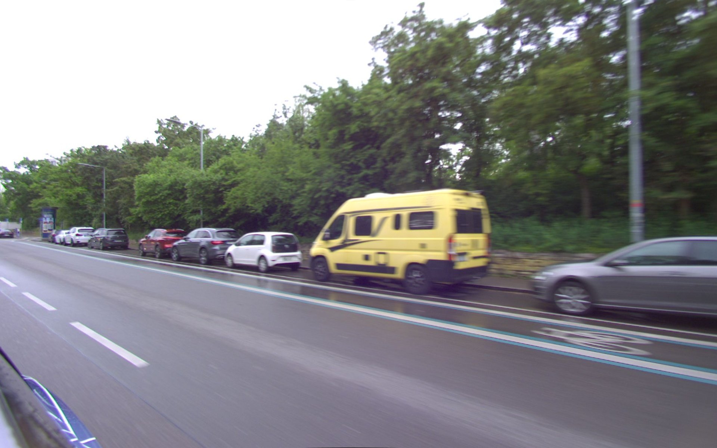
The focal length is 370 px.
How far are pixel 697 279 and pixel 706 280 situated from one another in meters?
0.10

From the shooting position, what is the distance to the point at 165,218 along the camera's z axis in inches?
1050

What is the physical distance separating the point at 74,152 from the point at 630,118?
59517 mm

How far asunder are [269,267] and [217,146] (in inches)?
712

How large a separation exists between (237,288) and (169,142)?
2894 centimetres

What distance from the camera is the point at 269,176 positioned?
59.2ft

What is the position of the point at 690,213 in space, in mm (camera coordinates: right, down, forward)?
(9694, -252, 10701)

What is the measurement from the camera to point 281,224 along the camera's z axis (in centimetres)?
2288

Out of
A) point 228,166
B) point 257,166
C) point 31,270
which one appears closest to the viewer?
point 31,270

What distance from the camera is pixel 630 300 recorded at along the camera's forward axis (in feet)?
20.4

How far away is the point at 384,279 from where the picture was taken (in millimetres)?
9610

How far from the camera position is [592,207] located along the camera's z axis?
39.5ft

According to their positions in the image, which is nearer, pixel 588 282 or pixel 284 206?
pixel 588 282

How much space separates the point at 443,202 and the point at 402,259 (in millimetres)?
1723

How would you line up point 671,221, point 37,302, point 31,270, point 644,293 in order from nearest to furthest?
point 644,293
point 37,302
point 671,221
point 31,270

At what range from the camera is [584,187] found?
46.6ft

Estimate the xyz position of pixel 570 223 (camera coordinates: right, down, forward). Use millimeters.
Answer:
(6843, 9, 11739)

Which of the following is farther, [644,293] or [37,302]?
[37,302]

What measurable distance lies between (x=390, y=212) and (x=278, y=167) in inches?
468

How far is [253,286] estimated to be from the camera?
1402 cm

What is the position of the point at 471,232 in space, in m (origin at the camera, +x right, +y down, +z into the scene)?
(2.88, 0.23, 9.03)

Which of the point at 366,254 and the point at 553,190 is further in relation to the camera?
the point at 553,190

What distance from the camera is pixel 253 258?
1411 cm
